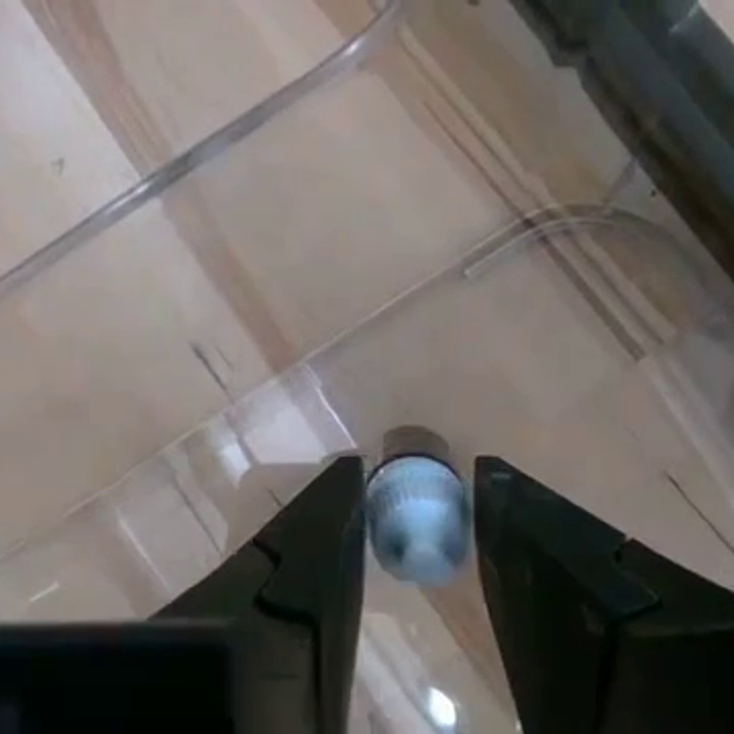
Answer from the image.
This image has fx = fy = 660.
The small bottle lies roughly 0.5 inches from the fingertips.
